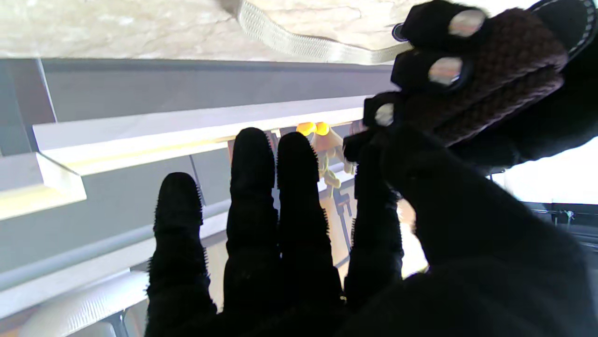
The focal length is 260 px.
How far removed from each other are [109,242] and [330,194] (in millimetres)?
393

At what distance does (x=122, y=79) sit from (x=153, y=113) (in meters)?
0.061

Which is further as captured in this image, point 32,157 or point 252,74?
point 252,74

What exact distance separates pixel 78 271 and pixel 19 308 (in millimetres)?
58

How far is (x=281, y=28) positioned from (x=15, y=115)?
0.347m

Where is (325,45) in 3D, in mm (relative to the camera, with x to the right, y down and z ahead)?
(47, -215, 444)

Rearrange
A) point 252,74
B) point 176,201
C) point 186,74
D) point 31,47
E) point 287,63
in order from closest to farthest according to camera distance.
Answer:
point 176,201, point 31,47, point 186,74, point 252,74, point 287,63

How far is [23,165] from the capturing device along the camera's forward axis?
0.952ft

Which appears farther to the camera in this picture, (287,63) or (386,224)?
(287,63)

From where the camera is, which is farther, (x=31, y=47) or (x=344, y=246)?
(x=344, y=246)

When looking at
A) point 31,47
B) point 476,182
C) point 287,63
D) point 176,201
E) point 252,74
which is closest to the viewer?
point 476,182

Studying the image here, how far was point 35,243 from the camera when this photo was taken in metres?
0.287

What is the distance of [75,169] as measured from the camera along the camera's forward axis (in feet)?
1.046

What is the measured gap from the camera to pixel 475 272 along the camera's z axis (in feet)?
0.156

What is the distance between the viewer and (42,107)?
0.309 metres

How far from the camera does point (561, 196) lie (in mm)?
2704

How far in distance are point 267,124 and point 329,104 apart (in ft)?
0.606

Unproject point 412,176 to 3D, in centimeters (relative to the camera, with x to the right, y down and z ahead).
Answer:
(3.3, 0.2, 7.4)

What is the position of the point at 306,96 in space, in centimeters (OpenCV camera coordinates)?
(1.8, -16.0, 57.0)

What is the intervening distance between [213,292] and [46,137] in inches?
11.92

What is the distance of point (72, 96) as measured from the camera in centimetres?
32.8

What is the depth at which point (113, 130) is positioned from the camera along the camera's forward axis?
348mm

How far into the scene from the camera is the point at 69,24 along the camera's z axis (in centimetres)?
25.7
